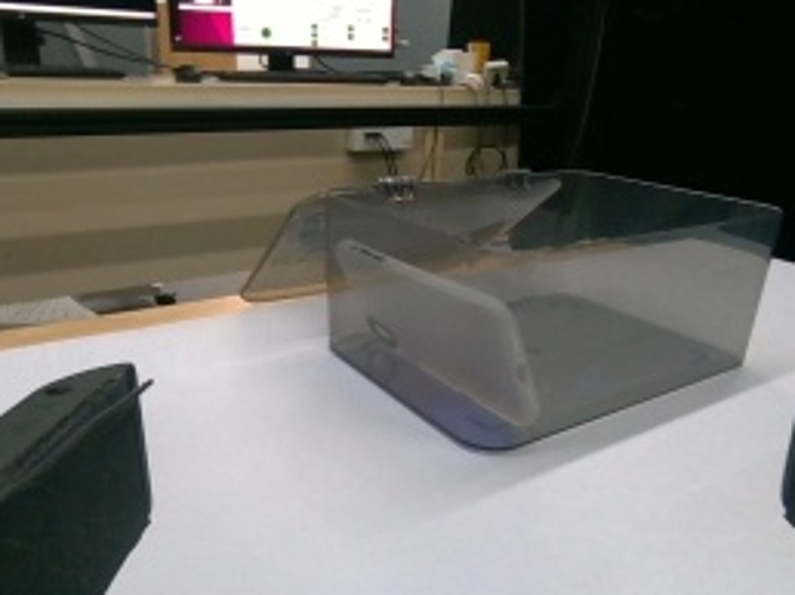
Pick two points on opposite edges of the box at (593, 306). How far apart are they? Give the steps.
True span ≈ 25.6 cm
Endpoints: (332, 320), (759, 298)
Apparent span = √((759 - 332)² + (320 - 298)²) = 428 px
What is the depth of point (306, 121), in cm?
120.3
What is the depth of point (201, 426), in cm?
33.1
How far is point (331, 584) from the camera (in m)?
0.23
